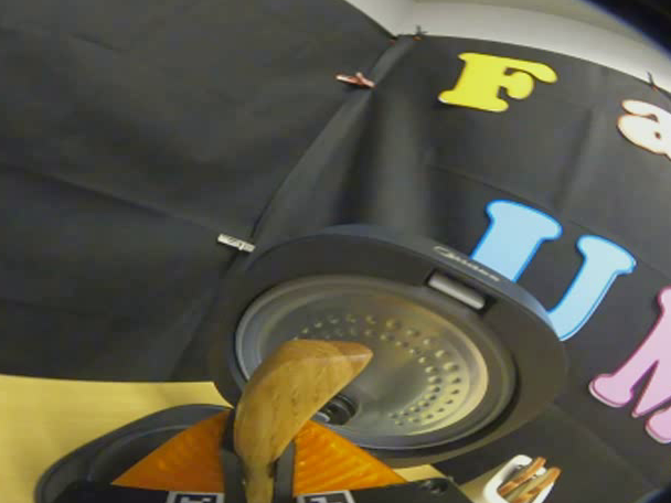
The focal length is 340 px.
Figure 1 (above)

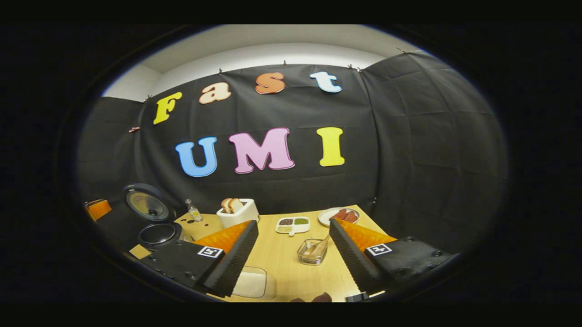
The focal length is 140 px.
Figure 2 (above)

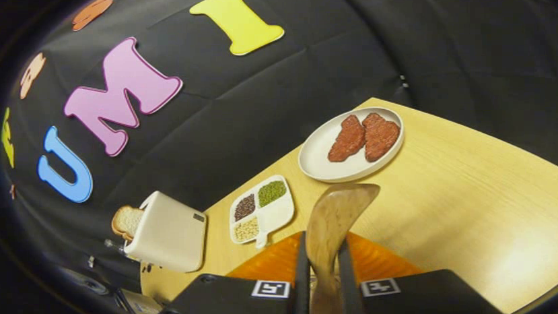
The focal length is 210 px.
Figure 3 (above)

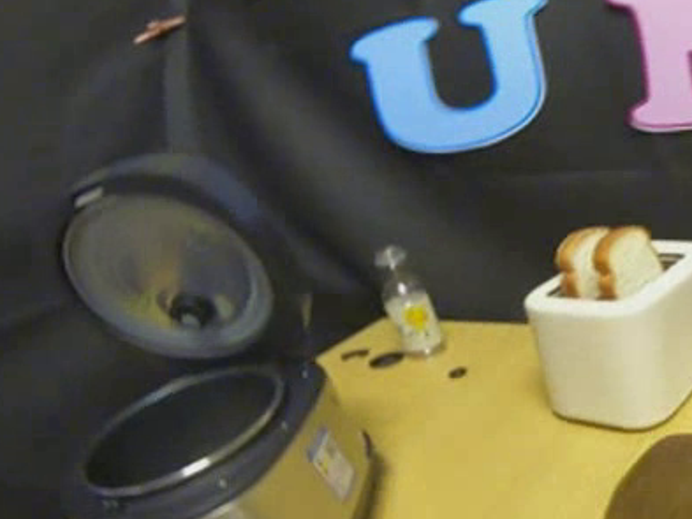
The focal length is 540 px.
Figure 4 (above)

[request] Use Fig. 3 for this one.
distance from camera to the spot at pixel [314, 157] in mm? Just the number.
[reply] 394
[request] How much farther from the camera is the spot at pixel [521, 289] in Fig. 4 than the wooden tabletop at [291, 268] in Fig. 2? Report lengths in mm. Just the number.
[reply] 473
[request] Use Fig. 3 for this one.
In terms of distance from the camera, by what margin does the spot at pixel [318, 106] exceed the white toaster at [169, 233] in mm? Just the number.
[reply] 216
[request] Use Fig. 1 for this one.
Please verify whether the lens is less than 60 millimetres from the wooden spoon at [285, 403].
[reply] no
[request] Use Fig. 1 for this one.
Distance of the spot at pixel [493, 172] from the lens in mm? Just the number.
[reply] 721
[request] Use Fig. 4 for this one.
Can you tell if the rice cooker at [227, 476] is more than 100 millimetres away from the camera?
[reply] yes
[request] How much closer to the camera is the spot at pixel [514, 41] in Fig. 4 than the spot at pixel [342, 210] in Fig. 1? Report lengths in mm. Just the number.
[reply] 106
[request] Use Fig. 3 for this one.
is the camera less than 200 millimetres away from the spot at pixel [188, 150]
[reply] no
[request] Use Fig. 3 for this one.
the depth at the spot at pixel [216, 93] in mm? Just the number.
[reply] 471
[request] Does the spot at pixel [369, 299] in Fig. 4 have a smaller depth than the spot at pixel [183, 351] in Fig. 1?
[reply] no
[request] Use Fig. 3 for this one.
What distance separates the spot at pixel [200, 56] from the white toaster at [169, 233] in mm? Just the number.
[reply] 459
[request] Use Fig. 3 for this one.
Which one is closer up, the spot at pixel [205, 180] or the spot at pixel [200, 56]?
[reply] spot at pixel [200, 56]
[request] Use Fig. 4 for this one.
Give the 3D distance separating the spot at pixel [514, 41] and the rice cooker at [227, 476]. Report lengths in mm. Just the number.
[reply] 682
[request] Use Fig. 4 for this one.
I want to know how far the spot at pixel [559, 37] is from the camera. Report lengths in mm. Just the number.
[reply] 630
